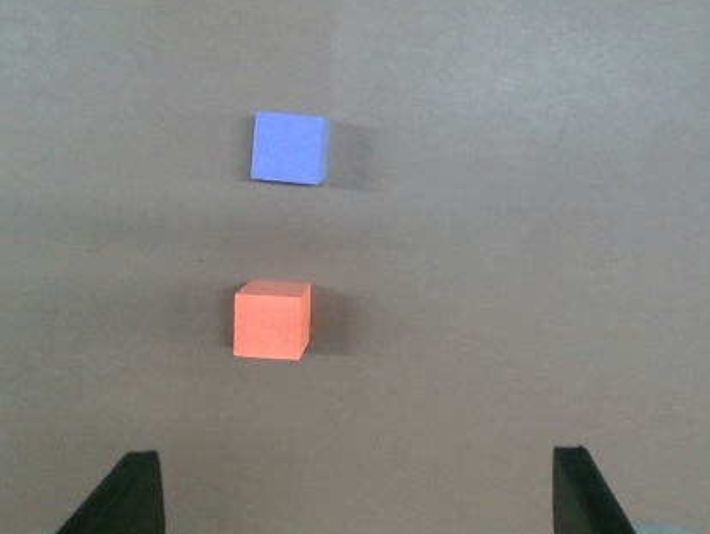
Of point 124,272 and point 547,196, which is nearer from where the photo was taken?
point 547,196

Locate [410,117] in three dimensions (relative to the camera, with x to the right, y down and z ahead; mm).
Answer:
(54, -145, 633)

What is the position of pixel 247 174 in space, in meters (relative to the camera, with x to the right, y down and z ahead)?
(-0.105, -0.092, 0.660)

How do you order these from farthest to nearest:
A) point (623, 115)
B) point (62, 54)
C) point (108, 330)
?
point (108, 330), point (62, 54), point (623, 115)

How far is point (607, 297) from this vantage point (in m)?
0.65

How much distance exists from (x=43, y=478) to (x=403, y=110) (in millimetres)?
549

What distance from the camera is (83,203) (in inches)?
26.92

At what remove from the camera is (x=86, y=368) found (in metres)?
0.72

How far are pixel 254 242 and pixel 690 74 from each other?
45.4 centimetres

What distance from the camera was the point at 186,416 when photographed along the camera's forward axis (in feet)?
2.37

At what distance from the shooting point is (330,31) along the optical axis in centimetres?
62.4

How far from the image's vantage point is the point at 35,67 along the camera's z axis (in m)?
0.66

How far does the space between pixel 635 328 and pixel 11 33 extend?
684 mm

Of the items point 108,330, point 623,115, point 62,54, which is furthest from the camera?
point 108,330

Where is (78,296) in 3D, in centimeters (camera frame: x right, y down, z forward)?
(-28.3, 2.9, 70.5)

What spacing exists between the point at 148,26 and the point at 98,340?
1.060ft

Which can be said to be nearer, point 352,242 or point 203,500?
point 352,242

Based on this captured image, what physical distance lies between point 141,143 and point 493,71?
35.2cm

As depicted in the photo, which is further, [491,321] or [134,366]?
[134,366]

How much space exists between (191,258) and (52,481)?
295mm

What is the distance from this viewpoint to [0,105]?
670mm

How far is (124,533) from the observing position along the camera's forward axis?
5.45 inches

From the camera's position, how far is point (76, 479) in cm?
74.9
